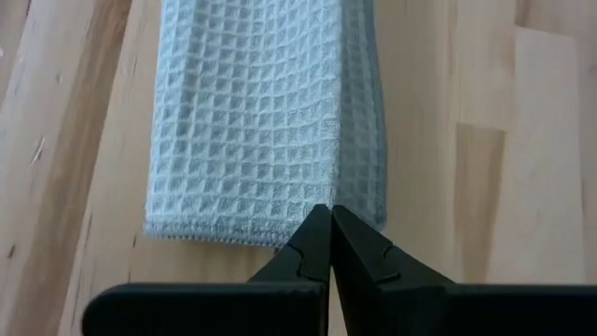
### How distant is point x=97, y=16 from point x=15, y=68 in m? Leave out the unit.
0.046

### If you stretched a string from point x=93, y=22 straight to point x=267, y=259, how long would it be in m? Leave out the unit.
0.149

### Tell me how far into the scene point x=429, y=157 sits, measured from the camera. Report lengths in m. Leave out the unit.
0.173

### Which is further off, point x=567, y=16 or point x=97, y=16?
point x=567, y=16

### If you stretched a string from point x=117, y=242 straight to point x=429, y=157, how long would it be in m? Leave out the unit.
0.168

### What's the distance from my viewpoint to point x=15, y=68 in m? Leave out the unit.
0.144

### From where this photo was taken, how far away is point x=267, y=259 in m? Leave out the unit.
0.149

